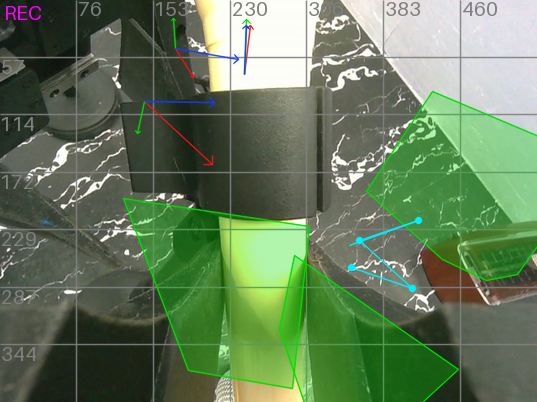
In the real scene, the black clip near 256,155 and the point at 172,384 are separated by 6.3 cm, point to point.
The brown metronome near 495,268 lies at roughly 37.1 cm from the camera.
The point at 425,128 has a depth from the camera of 53.1 cm.
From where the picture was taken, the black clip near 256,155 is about 9.9 cm away.
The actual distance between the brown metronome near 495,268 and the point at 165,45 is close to 40.5 cm.
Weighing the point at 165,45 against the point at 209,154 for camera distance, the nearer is the point at 209,154.
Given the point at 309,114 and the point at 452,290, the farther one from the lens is the point at 452,290.
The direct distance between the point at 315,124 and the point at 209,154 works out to 3.5 cm.
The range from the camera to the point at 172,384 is 6.6 cm.
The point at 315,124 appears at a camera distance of 10.1 cm.
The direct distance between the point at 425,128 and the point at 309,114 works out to 50.4 cm.
